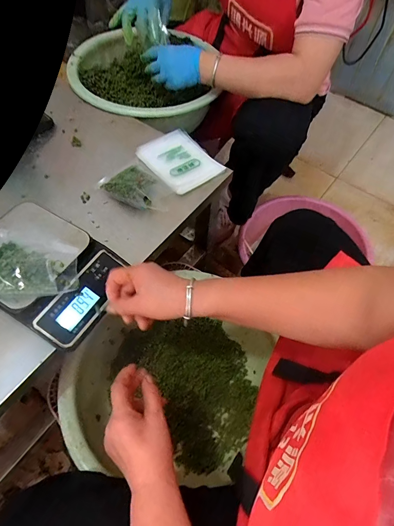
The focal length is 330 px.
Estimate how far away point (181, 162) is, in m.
0.619
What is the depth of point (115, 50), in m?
0.772
